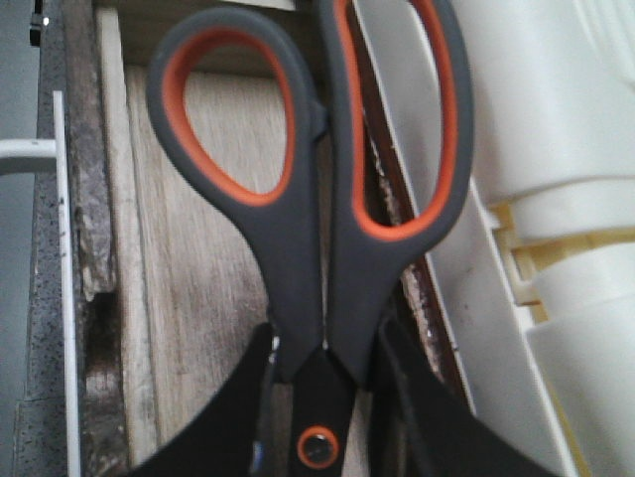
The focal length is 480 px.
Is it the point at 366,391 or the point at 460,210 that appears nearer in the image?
the point at 366,391

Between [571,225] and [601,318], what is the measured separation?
2.4cm

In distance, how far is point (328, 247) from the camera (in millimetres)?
118

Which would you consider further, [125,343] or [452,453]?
[125,343]

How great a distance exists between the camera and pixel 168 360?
0.631 feet

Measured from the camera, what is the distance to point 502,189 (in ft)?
0.442

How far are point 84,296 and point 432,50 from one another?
111 mm

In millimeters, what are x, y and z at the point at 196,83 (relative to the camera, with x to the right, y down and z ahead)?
(-63, -73, 248)

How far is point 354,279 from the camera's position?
11.2 centimetres

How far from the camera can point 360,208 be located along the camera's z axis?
0.111 meters

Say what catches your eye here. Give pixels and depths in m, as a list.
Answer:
- pale-floored dark wooden drawer (188, 297): 0.205 m

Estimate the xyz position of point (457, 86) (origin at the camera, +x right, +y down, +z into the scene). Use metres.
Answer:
(0.031, -0.032, 0.112)

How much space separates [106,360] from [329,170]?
8.6 centimetres

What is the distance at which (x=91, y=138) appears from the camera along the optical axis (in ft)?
0.478

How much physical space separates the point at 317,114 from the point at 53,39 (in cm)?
34.8

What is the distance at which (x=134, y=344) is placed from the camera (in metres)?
0.154

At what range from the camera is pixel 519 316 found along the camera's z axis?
130 millimetres

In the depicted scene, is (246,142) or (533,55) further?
(246,142)
